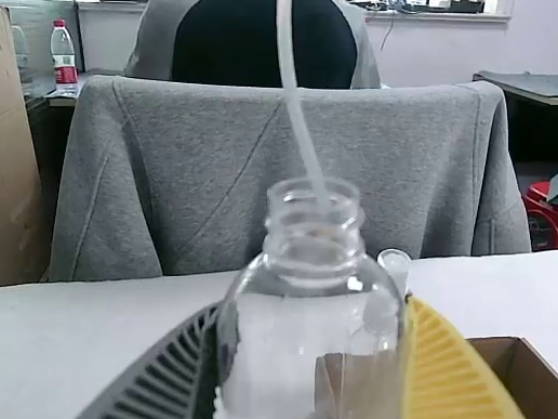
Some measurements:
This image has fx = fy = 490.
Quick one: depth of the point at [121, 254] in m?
0.53
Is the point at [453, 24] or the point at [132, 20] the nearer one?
point at [132, 20]
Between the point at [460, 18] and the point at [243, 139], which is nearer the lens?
point at [243, 139]
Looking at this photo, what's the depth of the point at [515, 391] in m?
0.34
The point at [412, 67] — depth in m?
2.16
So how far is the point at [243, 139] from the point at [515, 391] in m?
0.33
